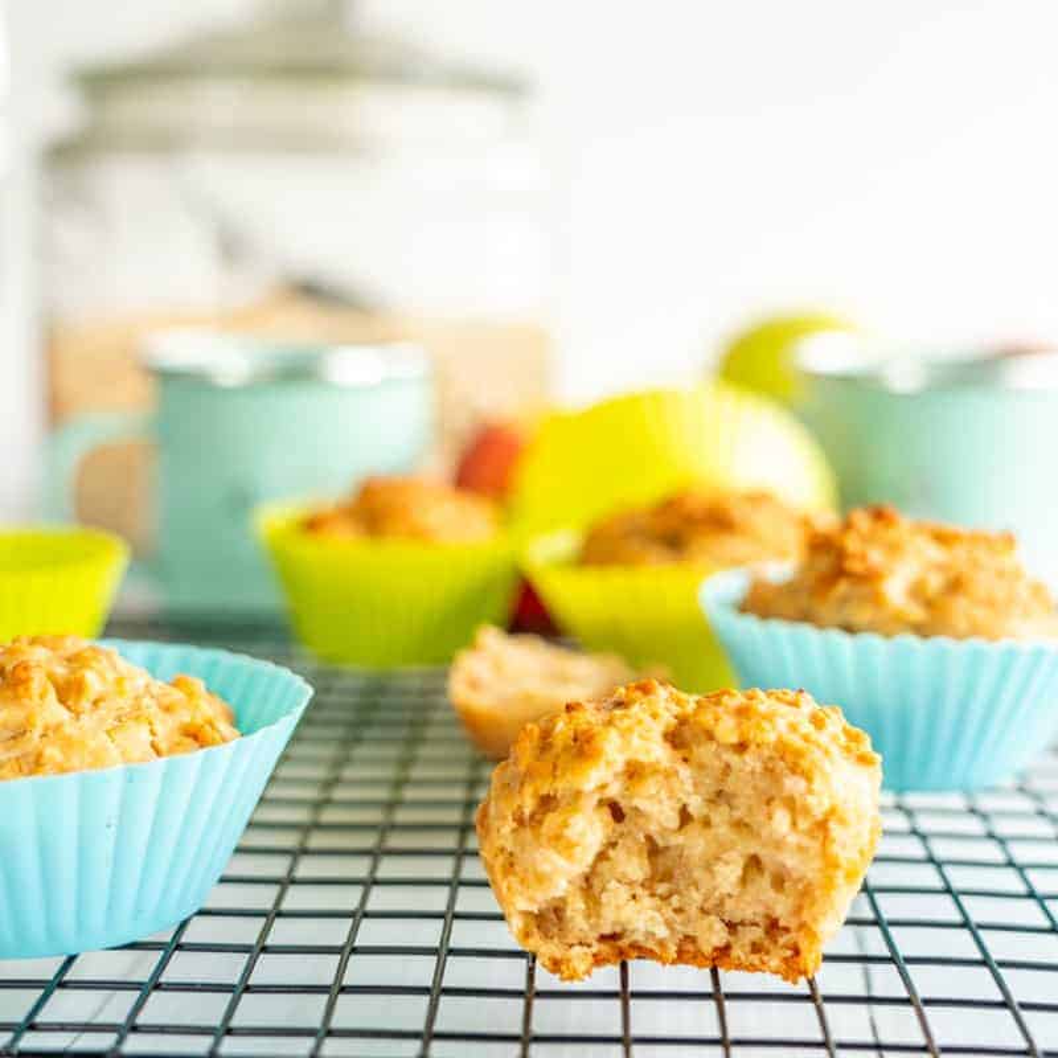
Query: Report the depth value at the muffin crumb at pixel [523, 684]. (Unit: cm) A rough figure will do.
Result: About 54 cm
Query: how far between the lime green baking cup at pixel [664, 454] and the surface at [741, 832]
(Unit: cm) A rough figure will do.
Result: About 20 cm
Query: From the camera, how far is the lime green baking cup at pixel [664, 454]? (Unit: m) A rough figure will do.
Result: About 0.62 m
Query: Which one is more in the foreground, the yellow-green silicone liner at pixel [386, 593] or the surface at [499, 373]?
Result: The yellow-green silicone liner at pixel [386, 593]
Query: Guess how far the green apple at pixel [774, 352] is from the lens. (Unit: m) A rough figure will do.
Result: About 0.74 m
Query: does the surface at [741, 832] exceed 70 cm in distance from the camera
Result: Nope
